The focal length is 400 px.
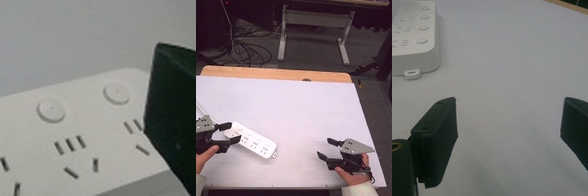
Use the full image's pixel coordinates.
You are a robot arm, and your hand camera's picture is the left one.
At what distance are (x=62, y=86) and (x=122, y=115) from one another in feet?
0.120

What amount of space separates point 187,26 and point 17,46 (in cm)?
14.9

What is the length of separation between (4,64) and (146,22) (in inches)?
5.17

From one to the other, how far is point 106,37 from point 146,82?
0.264ft

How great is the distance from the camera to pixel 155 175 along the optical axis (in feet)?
0.682

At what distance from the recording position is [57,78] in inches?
10.68

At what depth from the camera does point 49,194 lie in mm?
181

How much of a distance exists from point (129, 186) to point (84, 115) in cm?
4.3

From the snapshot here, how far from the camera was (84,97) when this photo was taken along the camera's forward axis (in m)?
0.225

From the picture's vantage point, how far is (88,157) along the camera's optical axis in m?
0.200

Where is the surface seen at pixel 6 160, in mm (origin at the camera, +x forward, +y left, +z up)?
(185, 44, -30)

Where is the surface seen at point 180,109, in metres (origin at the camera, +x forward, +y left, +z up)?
(0.102, -0.019, -0.003)

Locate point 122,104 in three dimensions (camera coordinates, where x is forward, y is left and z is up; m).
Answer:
(0.229, -0.012, -0.003)

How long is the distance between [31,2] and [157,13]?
0.107m

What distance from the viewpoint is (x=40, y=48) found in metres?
0.286

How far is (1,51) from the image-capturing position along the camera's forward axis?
0.897 ft

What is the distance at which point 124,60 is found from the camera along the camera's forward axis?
11.86 inches

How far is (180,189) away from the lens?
0.800 ft
